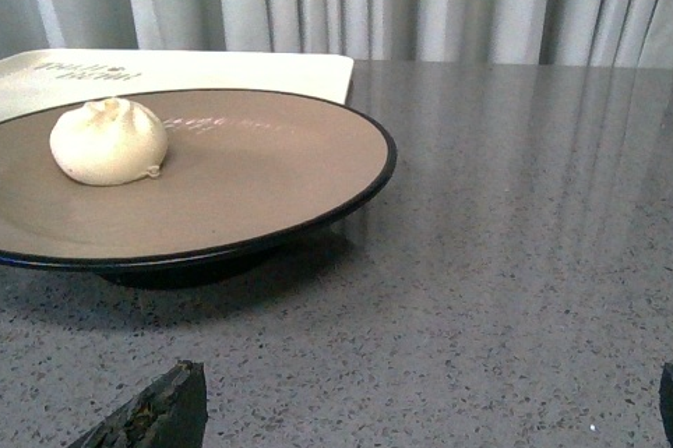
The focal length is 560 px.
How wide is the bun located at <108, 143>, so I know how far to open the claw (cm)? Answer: 5.7
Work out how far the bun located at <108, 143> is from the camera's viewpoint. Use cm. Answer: 28.0
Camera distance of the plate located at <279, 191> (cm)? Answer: 29.4
